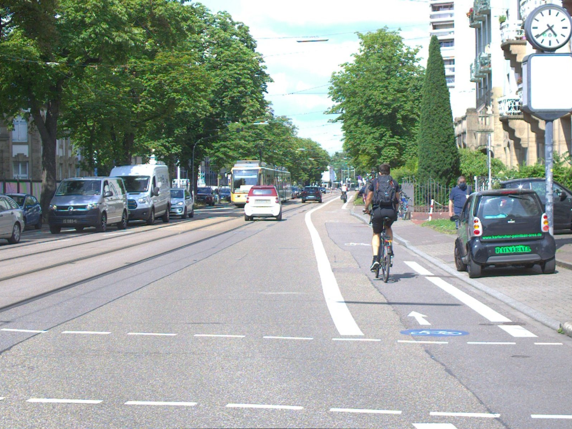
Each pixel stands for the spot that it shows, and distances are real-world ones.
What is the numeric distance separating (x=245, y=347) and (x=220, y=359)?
0.73 m

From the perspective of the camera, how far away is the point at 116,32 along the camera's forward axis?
48.4 m

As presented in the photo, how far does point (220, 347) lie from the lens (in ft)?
38.0

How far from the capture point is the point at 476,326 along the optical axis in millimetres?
13730

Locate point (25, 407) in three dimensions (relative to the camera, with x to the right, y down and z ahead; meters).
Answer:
(-1.78, 1.31, 8.37)

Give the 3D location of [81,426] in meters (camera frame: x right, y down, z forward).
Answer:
(-1.29, 1.33, 7.72)

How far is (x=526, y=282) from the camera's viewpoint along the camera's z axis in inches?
772

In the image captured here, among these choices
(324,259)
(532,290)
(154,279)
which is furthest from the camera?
(324,259)

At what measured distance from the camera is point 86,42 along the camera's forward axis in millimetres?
49192

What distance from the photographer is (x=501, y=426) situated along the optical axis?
7910 mm

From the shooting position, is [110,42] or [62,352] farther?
[110,42]

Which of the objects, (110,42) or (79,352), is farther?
(110,42)

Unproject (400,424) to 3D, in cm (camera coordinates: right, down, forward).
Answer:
(74, 135, 792)

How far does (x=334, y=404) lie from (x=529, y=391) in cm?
160

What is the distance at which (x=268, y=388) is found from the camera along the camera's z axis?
30.5 feet

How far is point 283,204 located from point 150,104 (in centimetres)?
1939

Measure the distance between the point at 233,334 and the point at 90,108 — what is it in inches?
2010

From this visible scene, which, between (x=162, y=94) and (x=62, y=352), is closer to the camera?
(x=62, y=352)

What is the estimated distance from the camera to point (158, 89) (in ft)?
228

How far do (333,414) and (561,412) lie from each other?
1588 mm

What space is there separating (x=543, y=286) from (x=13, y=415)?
12113mm

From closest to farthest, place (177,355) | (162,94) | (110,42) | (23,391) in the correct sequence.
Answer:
(23,391)
(177,355)
(110,42)
(162,94)

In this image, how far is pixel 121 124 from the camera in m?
62.5
